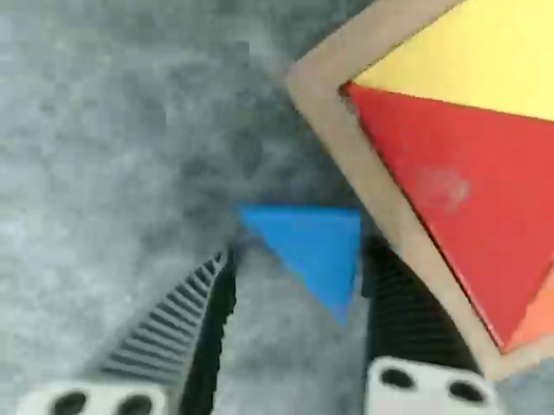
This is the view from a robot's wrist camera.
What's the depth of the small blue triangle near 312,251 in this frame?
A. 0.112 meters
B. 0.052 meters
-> A
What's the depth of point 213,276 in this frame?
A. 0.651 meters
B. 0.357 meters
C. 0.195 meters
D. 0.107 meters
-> D
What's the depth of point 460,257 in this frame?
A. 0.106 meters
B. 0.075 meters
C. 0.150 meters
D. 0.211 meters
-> A
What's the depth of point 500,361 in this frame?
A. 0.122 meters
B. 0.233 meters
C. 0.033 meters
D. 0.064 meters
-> A
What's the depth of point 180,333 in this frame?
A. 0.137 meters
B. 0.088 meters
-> B
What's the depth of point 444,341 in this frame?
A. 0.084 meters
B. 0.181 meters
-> A
